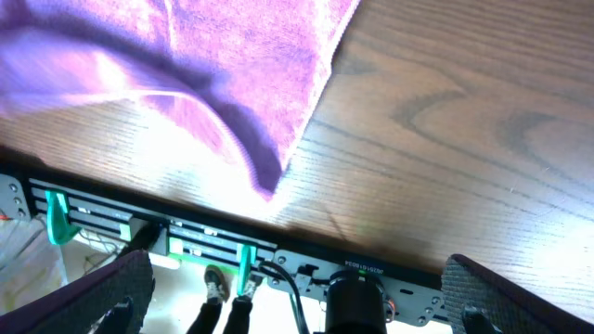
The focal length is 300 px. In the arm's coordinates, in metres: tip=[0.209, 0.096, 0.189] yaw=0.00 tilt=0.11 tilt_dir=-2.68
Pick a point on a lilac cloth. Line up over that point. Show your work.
Lilac cloth: at (221, 60)
Going straight down, the gripper lands at: (317, 101)
Offset right in the picture ~ -0.087 m
Offset up in the picture ~ 0.035 m
Picture right, in the arm's axes = (cos(yaw), sin(yaw)) = (cos(0.00), sin(0.00)) = (1.000, 0.000)
Picture up, in the arm's axes = (-sin(yaw), cos(yaw)) = (0.000, 1.000)
Move = offset right * picture right + offset up * picture up = -0.087 * (1.000, 0.000) + 0.035 * (0.000, 1.000) = (-0.087, 0.035) m
New position = tip + move = (0.209, 0.096) + (-0.087, 0.035) = (0.122, 0.131) m
Length of the move = sqrt((-0.087)**2 + 0.035**2) = 0.094 m
Already lined up (within 0.02 m)? 0.094 >= 0.02, so no
